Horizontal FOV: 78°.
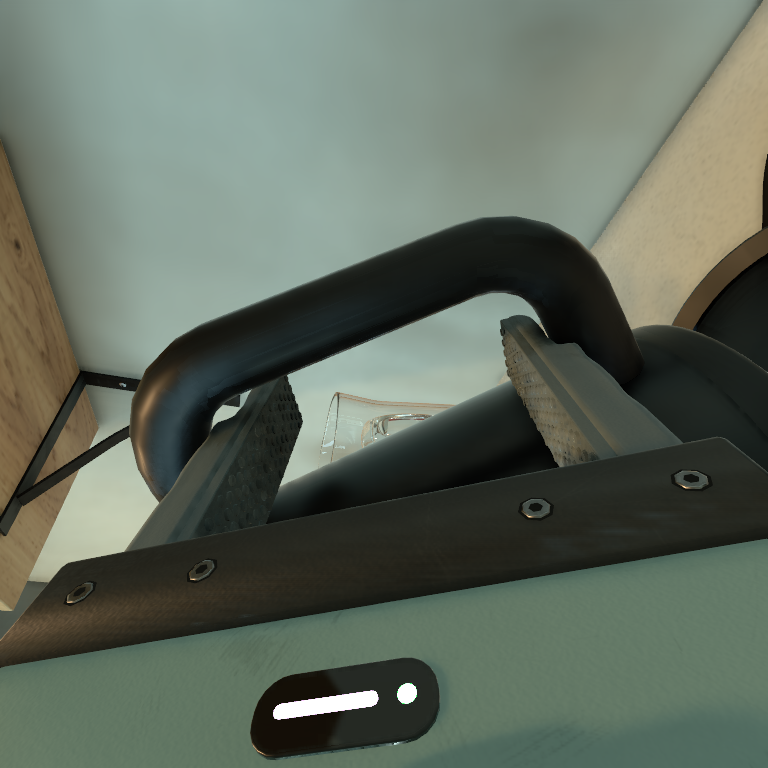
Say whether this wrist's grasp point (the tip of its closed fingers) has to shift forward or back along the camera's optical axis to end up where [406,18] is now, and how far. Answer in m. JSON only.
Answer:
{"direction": "forward", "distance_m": 0.126}

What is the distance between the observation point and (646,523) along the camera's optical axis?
0.059m

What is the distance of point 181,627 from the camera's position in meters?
0.063

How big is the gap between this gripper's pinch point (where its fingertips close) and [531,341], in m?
0.056

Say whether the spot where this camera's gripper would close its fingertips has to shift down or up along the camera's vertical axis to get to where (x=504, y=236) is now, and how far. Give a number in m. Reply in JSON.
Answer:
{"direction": "up", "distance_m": 0.037}

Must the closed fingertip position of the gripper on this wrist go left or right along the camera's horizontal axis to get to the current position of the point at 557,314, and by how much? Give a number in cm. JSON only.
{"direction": "right", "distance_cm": 4.7}

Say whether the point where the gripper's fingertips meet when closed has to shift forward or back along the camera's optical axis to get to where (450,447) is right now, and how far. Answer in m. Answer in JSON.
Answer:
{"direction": "back", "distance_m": 0.028}

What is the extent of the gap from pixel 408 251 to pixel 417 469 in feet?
0.226

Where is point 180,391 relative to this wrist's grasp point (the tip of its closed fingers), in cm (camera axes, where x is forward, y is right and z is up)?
(-5.1, -6.2, -0.6)

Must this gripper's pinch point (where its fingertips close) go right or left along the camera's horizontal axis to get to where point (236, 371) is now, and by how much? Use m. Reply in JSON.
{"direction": "left", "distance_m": 0.047}

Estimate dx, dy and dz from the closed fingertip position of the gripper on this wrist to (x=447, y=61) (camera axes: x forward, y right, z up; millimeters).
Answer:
(145, 39, 220)

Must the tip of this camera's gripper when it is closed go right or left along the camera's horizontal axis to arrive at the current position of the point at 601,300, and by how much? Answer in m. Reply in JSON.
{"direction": "right", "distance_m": 0.059}

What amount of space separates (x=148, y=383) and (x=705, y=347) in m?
0.171

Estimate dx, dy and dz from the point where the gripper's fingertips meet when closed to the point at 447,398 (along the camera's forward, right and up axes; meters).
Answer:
(0.433, 0.078, -0.023)

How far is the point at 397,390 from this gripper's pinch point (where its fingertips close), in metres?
0.421

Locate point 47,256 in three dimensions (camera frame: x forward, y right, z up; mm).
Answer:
(452, -320, 121)

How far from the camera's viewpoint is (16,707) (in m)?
0.057

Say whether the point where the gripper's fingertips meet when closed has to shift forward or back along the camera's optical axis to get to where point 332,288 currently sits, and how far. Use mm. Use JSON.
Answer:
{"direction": "back", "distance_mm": 53}

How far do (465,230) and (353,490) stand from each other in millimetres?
90

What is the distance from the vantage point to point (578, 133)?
0.367m
